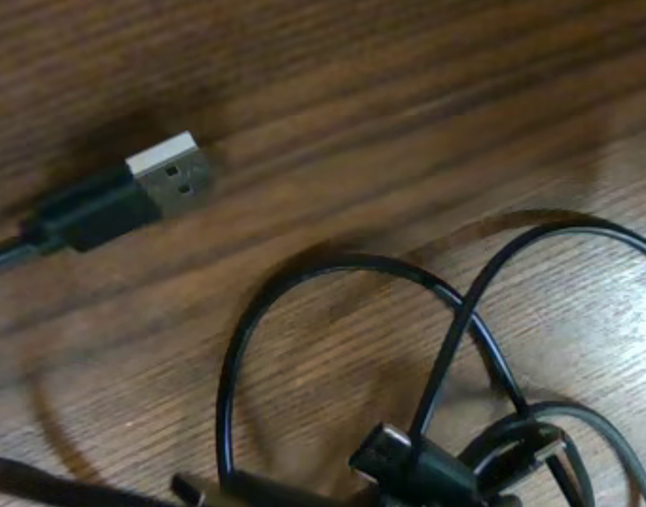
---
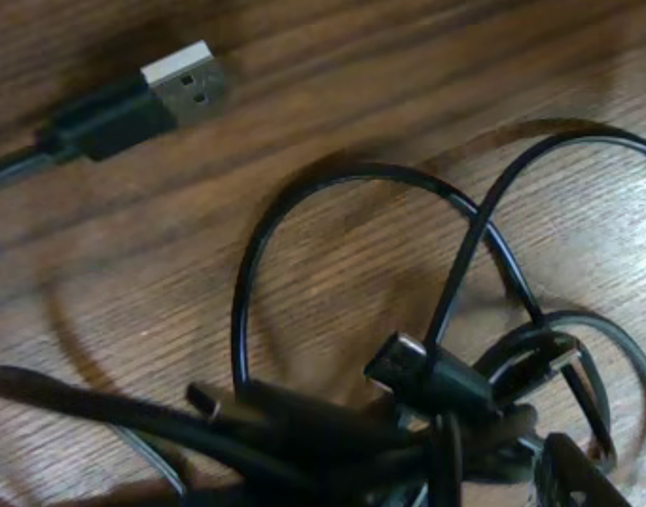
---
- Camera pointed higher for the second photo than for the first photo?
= no
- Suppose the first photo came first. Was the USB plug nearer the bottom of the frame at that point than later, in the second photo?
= yes
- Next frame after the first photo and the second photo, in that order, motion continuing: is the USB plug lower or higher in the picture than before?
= higher
